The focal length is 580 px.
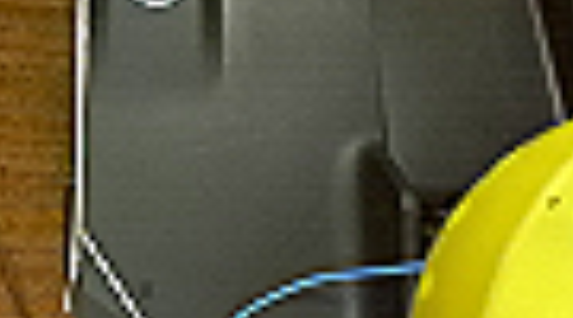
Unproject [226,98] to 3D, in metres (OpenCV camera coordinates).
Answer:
(-0.046, -0.046, 0.438)

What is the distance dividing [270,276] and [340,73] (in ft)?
0.55

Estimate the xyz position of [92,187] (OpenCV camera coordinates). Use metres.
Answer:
(-0.139, 0.020, 0.410)

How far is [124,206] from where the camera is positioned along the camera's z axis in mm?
412

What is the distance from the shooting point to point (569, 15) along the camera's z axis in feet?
1.72

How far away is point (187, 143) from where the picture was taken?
427mm

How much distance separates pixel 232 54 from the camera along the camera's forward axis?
44.4cm

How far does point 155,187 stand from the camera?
0.42 meters

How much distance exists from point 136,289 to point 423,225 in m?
0.21

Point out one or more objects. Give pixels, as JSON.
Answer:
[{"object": "thin blue cable", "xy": [289, 289]}]

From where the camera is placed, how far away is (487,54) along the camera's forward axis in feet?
1.74

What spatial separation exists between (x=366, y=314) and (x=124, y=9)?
29.2cm

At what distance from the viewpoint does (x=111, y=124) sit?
41.8cm

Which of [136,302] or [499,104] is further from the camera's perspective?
[499,104]

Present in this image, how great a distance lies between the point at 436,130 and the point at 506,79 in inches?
3.52

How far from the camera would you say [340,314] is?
429mm
